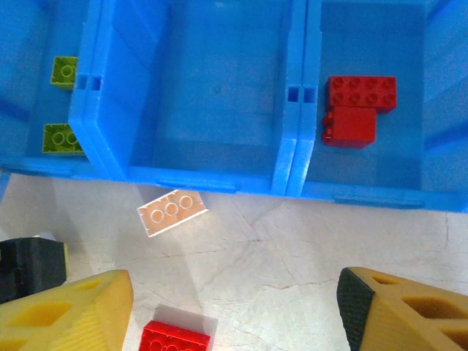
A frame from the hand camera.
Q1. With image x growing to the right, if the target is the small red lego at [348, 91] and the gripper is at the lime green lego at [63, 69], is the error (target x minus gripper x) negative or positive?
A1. positive

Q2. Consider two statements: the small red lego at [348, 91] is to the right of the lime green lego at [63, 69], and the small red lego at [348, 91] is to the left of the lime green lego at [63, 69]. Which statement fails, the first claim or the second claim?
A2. the second claim

